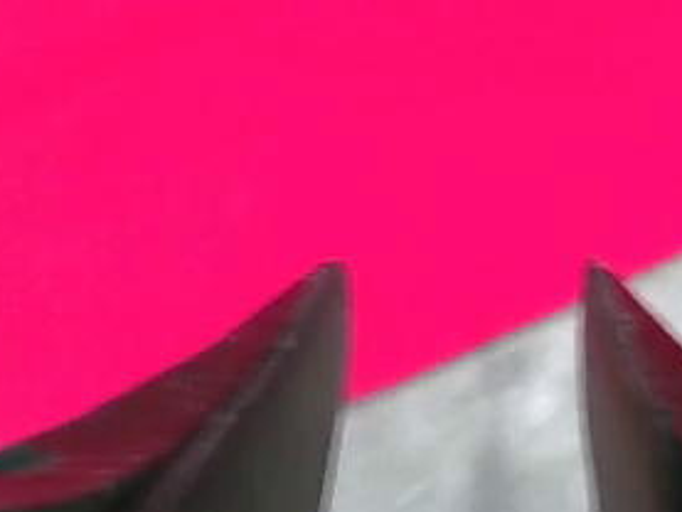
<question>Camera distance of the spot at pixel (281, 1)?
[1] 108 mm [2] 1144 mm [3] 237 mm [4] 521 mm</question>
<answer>3</answer>
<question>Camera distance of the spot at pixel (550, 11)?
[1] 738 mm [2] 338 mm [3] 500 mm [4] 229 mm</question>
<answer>4</answer>
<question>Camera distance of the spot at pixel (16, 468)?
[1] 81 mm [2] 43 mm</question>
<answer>1</answer>
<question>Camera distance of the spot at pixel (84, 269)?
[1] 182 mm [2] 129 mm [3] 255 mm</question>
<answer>3</answer>
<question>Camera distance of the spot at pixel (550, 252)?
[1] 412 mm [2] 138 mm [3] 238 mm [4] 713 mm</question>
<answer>3</answer>
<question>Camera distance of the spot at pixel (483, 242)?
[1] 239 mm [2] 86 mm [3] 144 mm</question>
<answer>1</answer>
